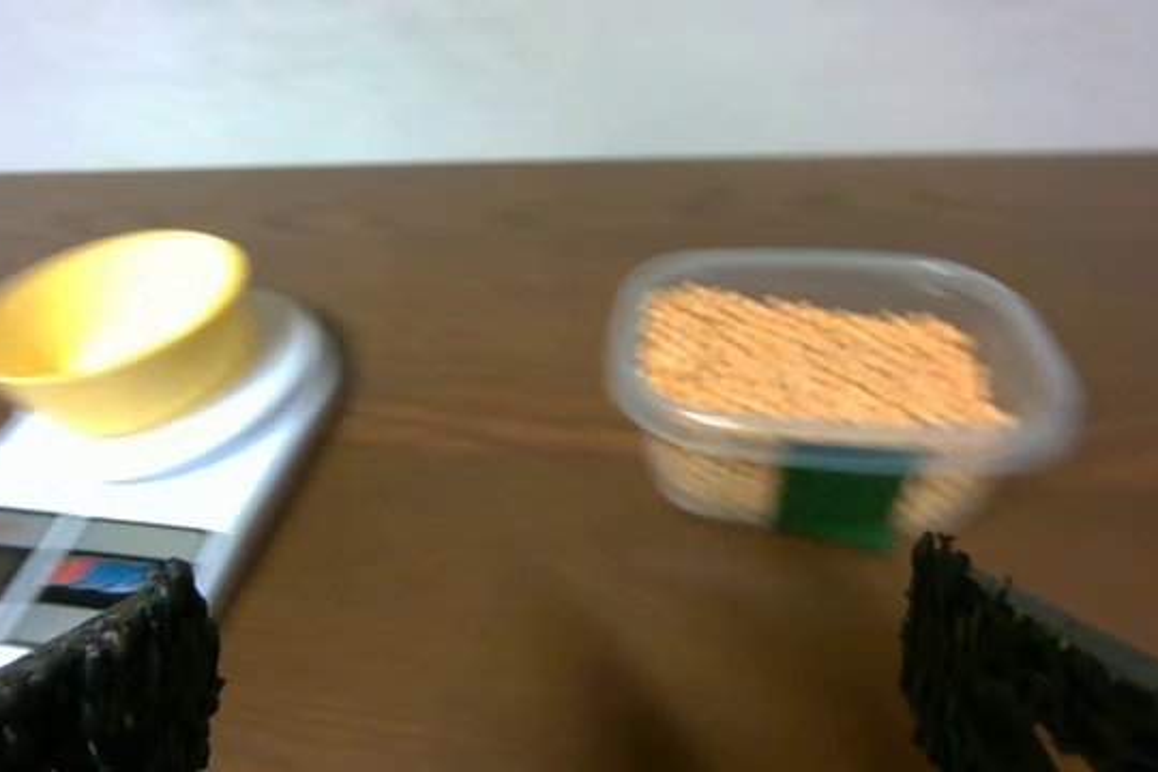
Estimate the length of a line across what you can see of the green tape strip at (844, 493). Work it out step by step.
True size: about 4.1 cm
Edges: (781, 484), (896, 502)
Size in the image = sqrt((896 - 781)^2 + (502 - 484)^2) = 116 px
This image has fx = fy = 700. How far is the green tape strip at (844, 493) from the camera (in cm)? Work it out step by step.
Depth = focal length * true size / size in the image = 700 * 4.1 / 116 = 24.7 cm
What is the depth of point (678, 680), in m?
0.243
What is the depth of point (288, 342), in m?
0.356
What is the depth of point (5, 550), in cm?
29.2
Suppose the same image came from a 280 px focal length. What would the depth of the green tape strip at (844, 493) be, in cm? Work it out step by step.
Depth = focal length * true size / size in the image = 280 * 4.1 / 116 = 9.9 cm
